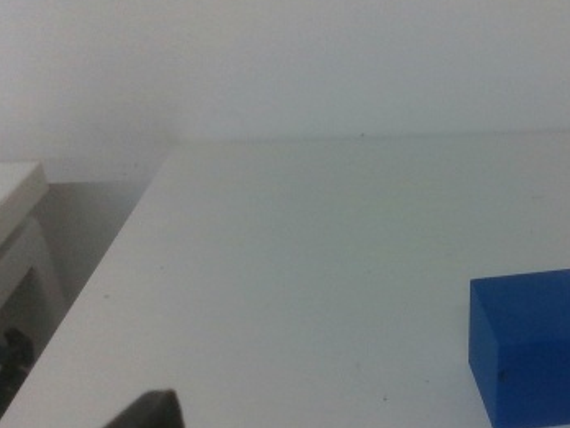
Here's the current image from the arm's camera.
Find the distance between the spot at pixel (135, 389) and the camera.
A. 0.238 m
B. 0.384 m
B
Find the distance between the spot at pixel (290, 9) and the camera.
A. 3.768 m
B. 2.048 m
C. 0.605 m
D. 1.113 m
C
Find the distance between the spot at pixel (56, 409) and the camera.
A. 0.204 m
B. 0.379 m
B
Find the distance between the spot at pixel (197, 384) and the camera.
A. 0.195 m
B. 0.380 m
B
Find the distance between the spot at pixel (552, 158) and the camera.
A. 0.302 m
B. 0.569 m
C. 1.073 m
D. 2.022 m
B
